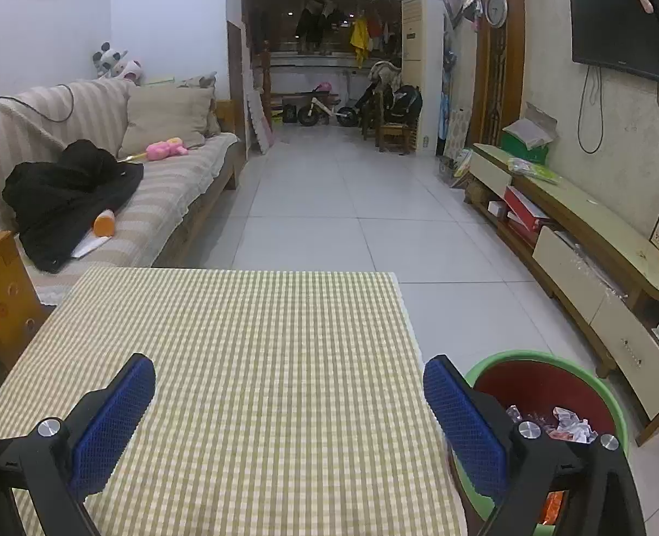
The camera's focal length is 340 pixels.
Operator: is pixel (341, 417) behind pixel (181, 235) depth-wise
Answer in JSON.
Robot: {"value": false}
Operator: Depth to pixel (323, 304), please. In cm, please. Answer in JSON.
Robot: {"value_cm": 47}
Operator: Depth estimate for pixel (342, 128), please. In cm, please. Answer in JSON.
Robot: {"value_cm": 420}
Operator: What's the distance from my viewpoint to pixel (416, 82)? In cm, please. Answer in JSON.
Robot: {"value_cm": 285}
